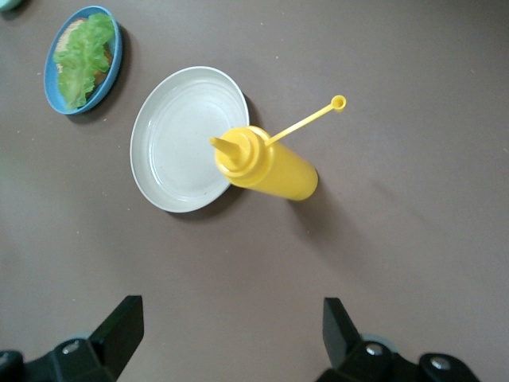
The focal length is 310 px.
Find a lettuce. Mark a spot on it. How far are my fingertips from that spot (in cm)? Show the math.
Where the fingertips would meet: pixel (236, 304), depth ≈ 16.4 cm
Lettuce: pixel (83, 59), depth ≈ 51.4 cm
Ahead = object depth − fingertip depth = 51.4 − 16.4 = 35.0 cm
Right of the fingertips ≈ -28.0 cm
Down from the fingertips ≈ -28.4 cm
Distance = √(ahead² + right² + down²) = √(35.0² + (-28.0)² + (-28.4)²) = 53.1 cm
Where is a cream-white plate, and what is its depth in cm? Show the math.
Location: (199, 103)
Edge pixels: (163, 208), (209, 68)
Size in pixels = √((209 − 163)² + (208 − 68)²) = 147 px
Physical size ≈ 19.7 cm
Distance from the camera = focal length × physical size ÷ size in pixels = 310 × 19.7 ÷ 147 = 41.5 cm
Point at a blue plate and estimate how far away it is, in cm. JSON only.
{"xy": [53, 95], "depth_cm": 55.9}
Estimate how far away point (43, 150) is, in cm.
59.7
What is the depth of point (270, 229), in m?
0.36
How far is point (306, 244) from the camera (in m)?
0.34
